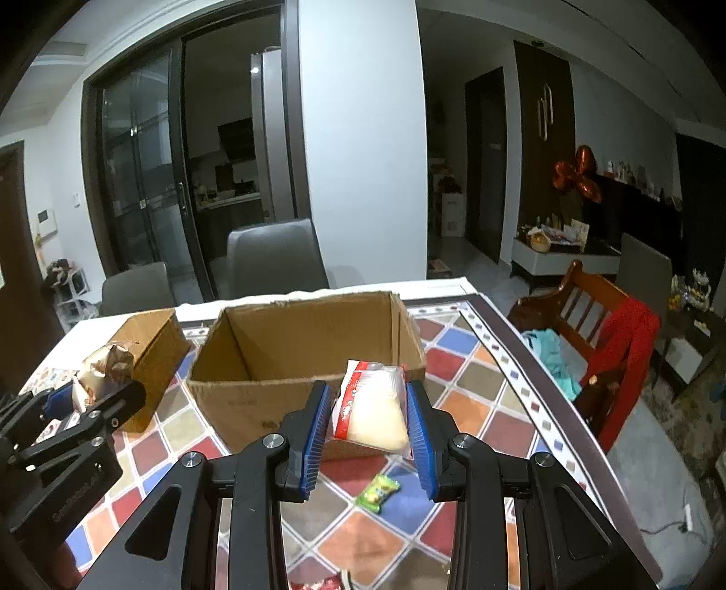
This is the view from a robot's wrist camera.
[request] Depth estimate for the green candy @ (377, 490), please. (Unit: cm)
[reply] 26.2 cm.
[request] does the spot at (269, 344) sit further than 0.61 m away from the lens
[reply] No.
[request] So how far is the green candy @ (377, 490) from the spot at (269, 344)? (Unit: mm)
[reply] 240 mm.
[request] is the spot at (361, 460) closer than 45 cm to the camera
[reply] Yes.
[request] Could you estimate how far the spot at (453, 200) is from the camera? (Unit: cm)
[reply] 323.5 cm.
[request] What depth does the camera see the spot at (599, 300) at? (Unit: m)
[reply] 0.563 m.
